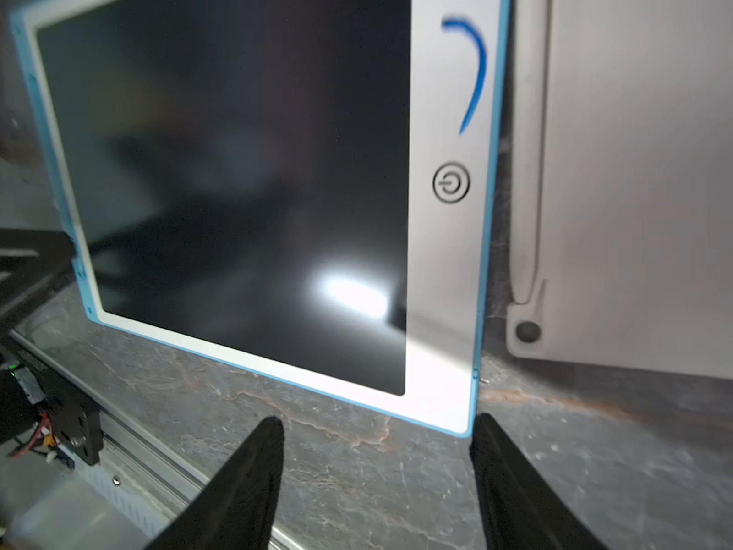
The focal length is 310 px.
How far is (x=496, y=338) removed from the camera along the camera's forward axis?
111 millimetres

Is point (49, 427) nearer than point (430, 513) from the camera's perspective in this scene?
No

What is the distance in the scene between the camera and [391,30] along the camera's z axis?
97mm

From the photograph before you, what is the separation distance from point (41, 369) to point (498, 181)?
1.382ft

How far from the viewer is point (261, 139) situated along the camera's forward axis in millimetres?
128

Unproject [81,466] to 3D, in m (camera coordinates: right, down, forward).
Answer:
(-0.298, 0.187, 0.337)

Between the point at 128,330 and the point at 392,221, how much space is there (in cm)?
21.0

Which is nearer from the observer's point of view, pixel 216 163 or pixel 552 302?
pixel 552 302

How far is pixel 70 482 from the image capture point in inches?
14.36

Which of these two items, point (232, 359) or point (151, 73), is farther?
point (232, 359)

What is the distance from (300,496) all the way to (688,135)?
0.229 m

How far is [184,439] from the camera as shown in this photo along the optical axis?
230 millimetres

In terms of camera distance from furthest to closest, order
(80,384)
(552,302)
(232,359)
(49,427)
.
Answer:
(49,427), (80,384), (232,359), (552,302)

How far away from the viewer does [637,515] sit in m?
0.106

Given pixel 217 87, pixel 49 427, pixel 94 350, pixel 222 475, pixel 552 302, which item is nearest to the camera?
pixel 222 475

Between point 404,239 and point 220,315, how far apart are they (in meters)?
0.113

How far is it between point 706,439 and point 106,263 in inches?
11.88

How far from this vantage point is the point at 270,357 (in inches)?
6.44

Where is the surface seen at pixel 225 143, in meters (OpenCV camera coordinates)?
(-0.061, -0.054, 0.137)

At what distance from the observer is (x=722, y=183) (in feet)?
0.246

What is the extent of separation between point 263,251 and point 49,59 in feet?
0.560

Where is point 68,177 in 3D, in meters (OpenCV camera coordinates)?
(-0.188, -0.058, 0.201)

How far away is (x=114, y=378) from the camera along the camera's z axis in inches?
9.98
